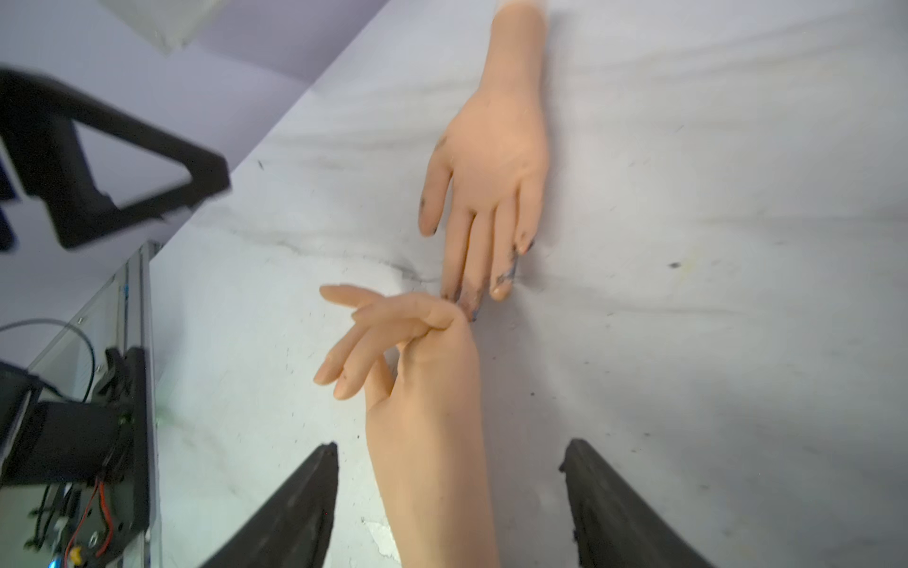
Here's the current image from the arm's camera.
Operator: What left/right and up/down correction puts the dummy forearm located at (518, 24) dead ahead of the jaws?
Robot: Right: 53 mm and up: 143 mm.
